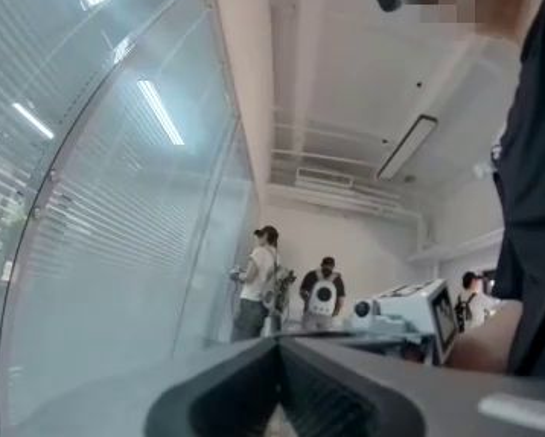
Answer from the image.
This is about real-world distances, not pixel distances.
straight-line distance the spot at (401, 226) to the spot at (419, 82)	2.49m
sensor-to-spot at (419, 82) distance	2.42m
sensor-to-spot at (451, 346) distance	0.17m
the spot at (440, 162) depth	3.35m
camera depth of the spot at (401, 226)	3.99m
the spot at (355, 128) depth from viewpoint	3.38m
